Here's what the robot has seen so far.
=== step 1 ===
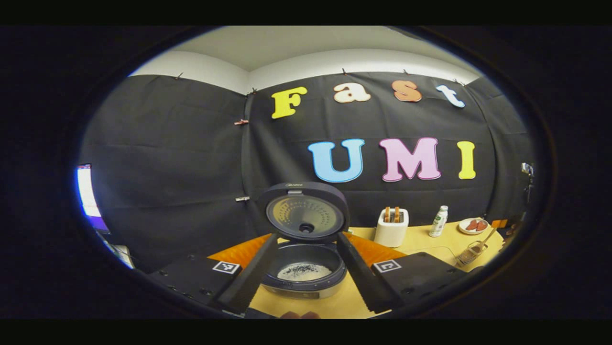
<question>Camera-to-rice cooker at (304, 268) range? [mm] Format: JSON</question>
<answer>{"answer_mm": 404}</answer>
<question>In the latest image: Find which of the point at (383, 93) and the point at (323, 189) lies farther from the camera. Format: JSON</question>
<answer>{"answer": "point at (383, 93)"}</answer>
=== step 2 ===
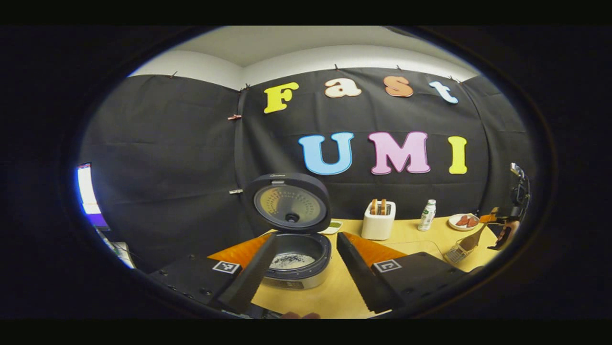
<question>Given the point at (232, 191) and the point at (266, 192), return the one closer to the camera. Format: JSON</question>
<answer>{"answer": "point at (266, 192)"}</answer>
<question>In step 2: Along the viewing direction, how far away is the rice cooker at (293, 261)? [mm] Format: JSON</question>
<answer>{"answer_mm": 420}</answer>
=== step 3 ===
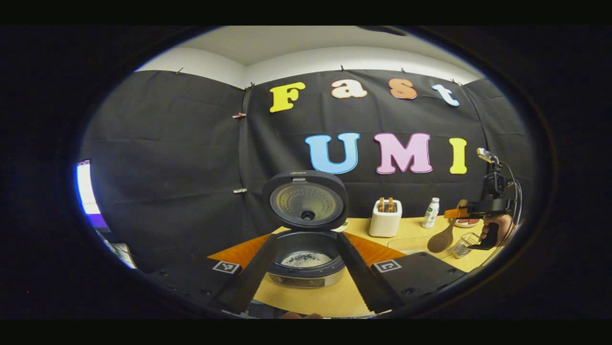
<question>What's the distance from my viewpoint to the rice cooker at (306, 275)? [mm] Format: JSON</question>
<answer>{"answer_mm": 269}</answer>
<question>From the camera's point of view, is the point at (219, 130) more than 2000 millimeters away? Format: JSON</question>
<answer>{"answer": false}</answer>
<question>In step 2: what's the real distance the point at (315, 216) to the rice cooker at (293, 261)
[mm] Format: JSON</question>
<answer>{"answer_mm": 192}</answer>
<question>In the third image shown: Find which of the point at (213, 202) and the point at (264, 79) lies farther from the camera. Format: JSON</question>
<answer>{"answer": "point at (264, 79)"}</answer>
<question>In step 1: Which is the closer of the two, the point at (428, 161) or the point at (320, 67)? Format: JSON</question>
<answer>{"answer": "point at (428, 161)"}</answer>
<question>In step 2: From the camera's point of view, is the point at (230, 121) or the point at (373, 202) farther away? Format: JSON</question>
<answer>{"answer": "point at (230, 121)"}</answer>
